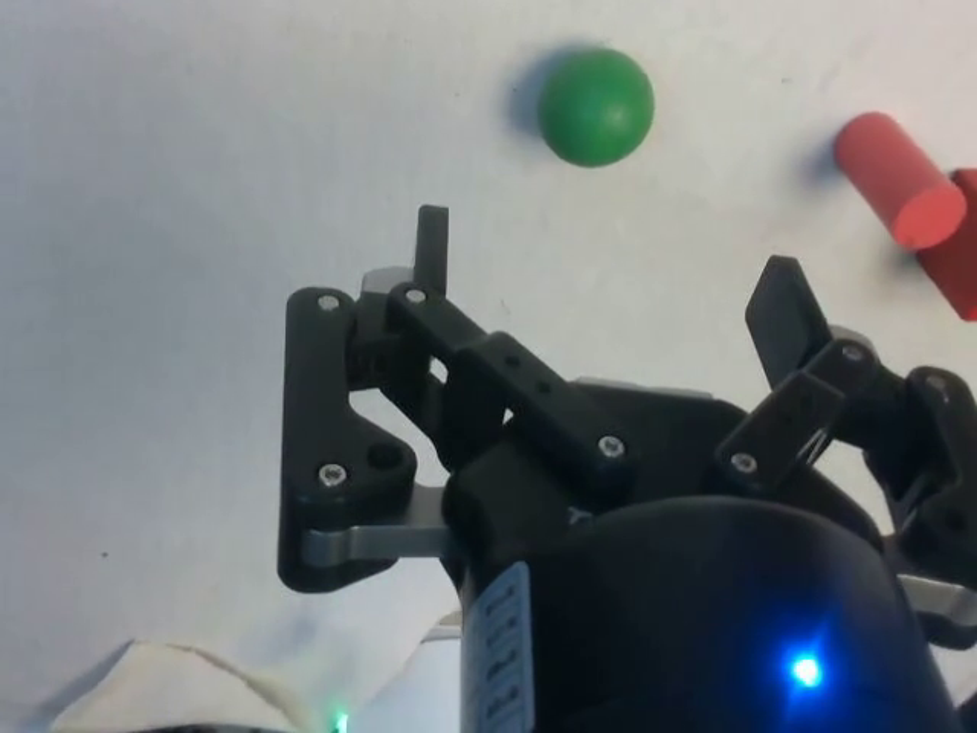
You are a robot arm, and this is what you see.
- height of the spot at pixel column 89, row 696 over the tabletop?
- ~1.6 centimetres.
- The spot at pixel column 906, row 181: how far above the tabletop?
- ~4.9 centimetres.
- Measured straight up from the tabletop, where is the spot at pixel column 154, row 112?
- ~0.0 centimetres.
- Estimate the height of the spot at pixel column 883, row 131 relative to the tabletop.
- ~1.5 centimetres.
